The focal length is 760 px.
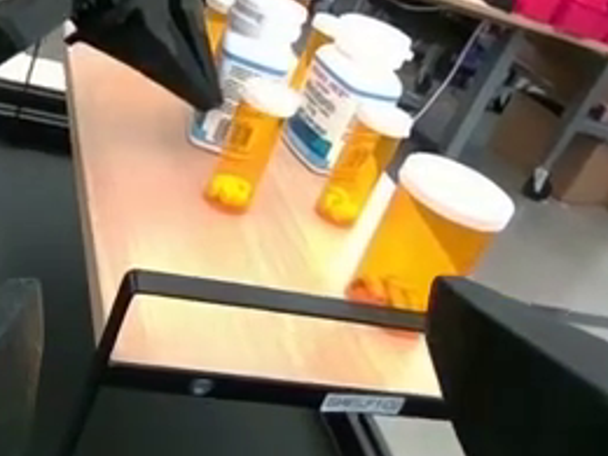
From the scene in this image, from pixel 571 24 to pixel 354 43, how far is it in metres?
2.737

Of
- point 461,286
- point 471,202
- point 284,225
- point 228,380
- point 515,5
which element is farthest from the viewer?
point 515,5

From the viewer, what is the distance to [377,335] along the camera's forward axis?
13.03 inches

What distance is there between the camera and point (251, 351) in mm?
282

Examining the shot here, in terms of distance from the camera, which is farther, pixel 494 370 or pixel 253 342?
pixel 253 342

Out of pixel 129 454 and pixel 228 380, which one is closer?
pixel 228 380

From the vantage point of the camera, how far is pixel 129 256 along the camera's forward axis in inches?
11.86

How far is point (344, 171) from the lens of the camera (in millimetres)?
390

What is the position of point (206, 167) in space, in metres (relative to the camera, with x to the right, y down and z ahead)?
(-0.051, -0.032, 0.391)

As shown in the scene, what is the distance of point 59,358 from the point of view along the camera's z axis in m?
0.438

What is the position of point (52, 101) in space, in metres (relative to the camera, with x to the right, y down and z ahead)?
(-0.226, -0.113, 0.648)

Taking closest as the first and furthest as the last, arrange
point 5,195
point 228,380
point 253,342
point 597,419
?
1. point 597,419
2. point 228,380
3. point 253,342
4. point 5,195

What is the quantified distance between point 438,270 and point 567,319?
2573 mm

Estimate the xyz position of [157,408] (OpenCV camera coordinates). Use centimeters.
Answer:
(-8.7, 10.5, 44.3)

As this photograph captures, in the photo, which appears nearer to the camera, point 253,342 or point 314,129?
point 253,342

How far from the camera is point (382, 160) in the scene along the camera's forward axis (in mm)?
386

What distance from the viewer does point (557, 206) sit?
3.609 metres

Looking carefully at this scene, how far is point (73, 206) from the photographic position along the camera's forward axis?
0.568 metres

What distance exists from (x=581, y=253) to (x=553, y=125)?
626 mm

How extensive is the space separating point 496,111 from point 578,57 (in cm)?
53.8

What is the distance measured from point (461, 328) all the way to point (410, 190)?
21.5cm

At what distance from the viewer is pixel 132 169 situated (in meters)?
0.357

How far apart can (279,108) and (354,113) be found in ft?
0.290
